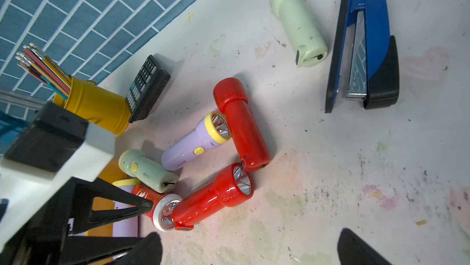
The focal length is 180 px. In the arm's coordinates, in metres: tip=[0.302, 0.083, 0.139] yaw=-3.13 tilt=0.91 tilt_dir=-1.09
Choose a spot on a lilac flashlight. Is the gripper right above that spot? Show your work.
Lilac flashlight: pixel (192, 146)
Spot straight below the gripper: (305, 218)
Gap right in the picture ≈ -0.146 m
Gap up in the picture ≈ 0.088 m
Picture right, in the arm's axes = (cos(yaw), sin(yaw)) = (cos(-3.13), sin(-3.13)) = (-1.000, -0.012)
Picture up, in the arm's axes = (-sin(yaw), cos(yaw)) = (0.012, -1.000)
Move = gap right × picture right + gap up × picture up = -0.146 × (-1.000, -0.012) + 0.088 × (0.012, -1.000) = (0.147, -0.086) m
Goal = tip + move = (0.302, 0.083) + (0.147, -0.086) = (0.449, -0.003) m
Length of the move = √(0.147² + (-0.086)²) = 0.170 m
Lined up (within 0.02 m)? 0.170 ≥ 0.02, so no
